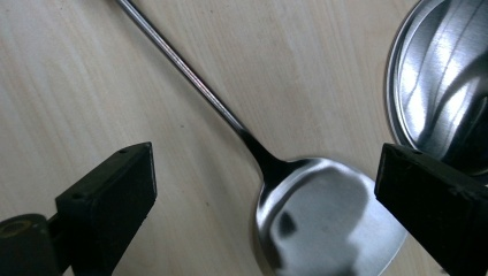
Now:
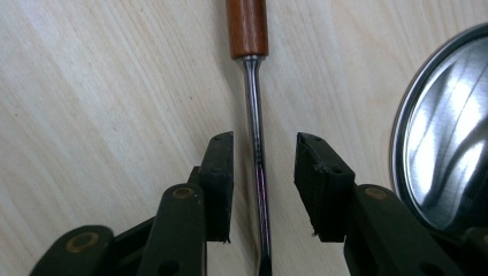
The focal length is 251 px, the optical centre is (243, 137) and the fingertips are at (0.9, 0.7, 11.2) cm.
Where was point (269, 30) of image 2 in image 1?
out of view
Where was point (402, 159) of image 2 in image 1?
[395, 101]
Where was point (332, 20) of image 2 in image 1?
out of view
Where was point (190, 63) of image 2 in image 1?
out of view
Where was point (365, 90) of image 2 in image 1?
[363, 22]
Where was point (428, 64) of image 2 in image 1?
[418, 5]
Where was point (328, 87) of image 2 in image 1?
[330, 16]
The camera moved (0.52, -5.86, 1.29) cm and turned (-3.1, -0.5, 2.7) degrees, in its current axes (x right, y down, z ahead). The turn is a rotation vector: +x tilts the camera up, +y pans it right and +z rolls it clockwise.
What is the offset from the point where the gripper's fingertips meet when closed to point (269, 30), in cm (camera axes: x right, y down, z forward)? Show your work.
In image 1: out of view, so can't triangulate
Estimated depth ≈ 12.7 cm
Right of the camera = (x - centre x) · depth / focal length = (269 - 243) · 12.7 / 251 = 1.3 cm
Down from the camera = (y - centre y) · depth / focal length = (30 - 137) · 12.7 / 251 = -5.4 cm
Offset = (right, down, depth) - fingertips = (1.3, -5.4, 12.7) - (0.9, 0.7, 11.2) = (0.4, -6.1, 1.5) cm
Between the fingers? no
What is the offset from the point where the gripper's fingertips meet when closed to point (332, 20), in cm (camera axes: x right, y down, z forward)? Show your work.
In image 1: out of view, so can't triangulate
Estimated depth ≈ 13.1 cm
Right of the camera = (x - centre x) · depth / focal length = (332 - 243) · 13.1 / 251 = 4.6 cm
Down from the camera = (y - centre y) · depth / focal length = (20 - 137) · 13.1 / 251 = -6.1 cm
Offset = (right, down, depth) - fingertips = (4.6, -6.1, 13.1) - (0.9, 0.7, 11.2) = (3.7, -6.8, 1.9) cm
Between the fingers? no
